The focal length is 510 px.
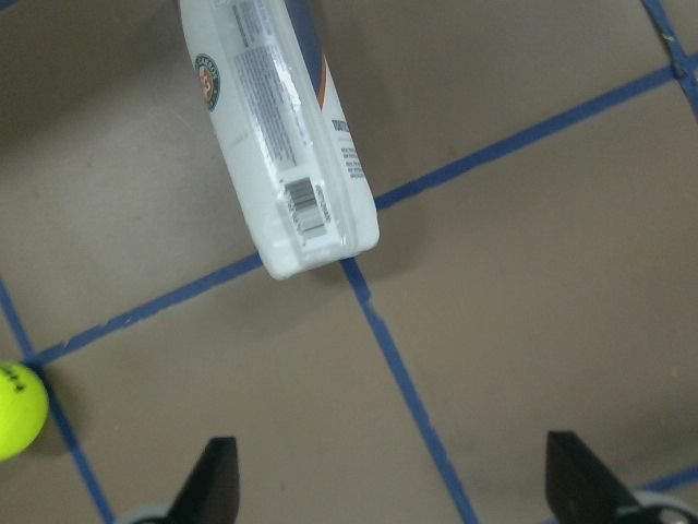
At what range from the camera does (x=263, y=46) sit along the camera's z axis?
10.18 inches

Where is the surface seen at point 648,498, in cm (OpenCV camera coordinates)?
(19.3, 15.1, 32.6)

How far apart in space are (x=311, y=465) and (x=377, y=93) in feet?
0.827

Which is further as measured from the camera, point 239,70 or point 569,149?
point 569,149

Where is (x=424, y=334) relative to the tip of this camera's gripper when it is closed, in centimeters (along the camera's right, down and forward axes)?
(3.7, -1.1, 17.3)

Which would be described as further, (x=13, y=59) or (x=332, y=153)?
(x=13, y=59)

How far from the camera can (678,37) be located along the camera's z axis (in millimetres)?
310

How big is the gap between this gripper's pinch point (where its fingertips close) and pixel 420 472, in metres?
0.198

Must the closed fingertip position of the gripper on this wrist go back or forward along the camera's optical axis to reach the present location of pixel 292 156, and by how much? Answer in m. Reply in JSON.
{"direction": "forward", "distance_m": 0.100}

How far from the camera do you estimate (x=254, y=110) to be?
263 mm

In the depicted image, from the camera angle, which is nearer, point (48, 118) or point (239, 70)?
point (239, 70)

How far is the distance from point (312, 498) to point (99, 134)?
28.8cm

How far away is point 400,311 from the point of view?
0.334 m

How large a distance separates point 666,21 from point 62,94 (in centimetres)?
39.6

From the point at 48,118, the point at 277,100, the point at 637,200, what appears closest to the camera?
the point at 277,100

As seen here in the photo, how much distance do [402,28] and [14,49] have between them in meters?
0.267

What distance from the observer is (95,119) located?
1.134 ft

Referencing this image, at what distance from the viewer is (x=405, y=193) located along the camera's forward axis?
33.0cm

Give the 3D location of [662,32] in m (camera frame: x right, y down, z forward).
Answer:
(0.192, -0.143, 0.310)

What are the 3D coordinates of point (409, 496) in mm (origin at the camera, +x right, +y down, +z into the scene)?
(39, 156, 339)

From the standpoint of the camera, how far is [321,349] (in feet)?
1.115

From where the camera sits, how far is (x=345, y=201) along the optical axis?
26.3 cm

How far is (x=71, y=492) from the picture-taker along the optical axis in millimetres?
361

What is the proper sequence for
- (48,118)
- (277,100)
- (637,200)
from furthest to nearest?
(48,118)
(637,200)
(277,100)

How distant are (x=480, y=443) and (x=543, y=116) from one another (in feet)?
0.706

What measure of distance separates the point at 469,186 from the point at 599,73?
0.345 feet

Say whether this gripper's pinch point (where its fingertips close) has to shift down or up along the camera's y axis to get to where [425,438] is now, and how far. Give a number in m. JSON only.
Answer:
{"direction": "down", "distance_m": 0.058}
